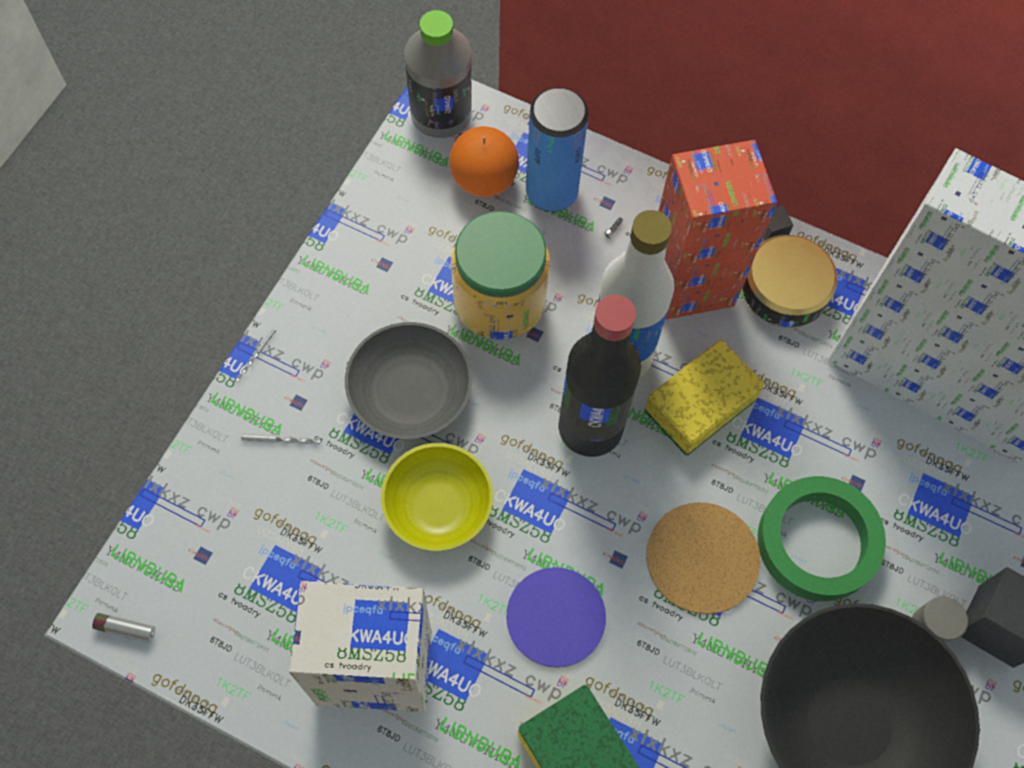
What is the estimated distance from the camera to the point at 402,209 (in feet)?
3.956

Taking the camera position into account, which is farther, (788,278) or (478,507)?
(788,278)

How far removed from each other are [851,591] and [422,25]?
0.632 m

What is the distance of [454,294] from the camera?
112.8 cm

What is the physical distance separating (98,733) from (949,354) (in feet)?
4.477

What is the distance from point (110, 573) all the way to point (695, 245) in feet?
1.883

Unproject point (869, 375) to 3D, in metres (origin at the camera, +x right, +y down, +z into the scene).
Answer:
(0.329, -0.008, 1.131)

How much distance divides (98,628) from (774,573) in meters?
0.575

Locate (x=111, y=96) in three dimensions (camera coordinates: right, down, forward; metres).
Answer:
(-0.738, -0.530, 2.260)

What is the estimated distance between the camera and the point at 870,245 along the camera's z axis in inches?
60.10

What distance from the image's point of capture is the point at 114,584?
1.053m

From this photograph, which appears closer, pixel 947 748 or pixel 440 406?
pixel 947 748

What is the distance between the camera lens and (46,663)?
1.853m

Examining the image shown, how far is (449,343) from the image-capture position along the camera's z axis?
1.123 meters

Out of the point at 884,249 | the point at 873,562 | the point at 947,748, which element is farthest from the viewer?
the point at 884,249

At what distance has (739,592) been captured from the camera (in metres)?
1.057

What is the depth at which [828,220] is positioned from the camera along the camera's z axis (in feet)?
4.998

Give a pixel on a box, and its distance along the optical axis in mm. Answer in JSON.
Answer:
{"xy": [362, 646], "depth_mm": 883}
